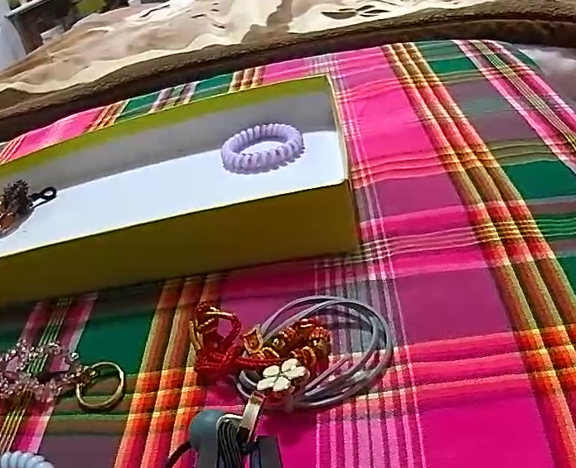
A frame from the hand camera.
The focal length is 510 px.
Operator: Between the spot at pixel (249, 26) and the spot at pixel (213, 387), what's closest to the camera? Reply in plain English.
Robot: The spot at pixel (213, 387) is nearer.
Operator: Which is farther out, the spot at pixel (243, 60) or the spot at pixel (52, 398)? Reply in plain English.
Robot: The spot at pixel (243, 60) is the farther one.
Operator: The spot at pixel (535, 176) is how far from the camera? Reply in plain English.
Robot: Roughly 24 centimeters from the viewpoint.
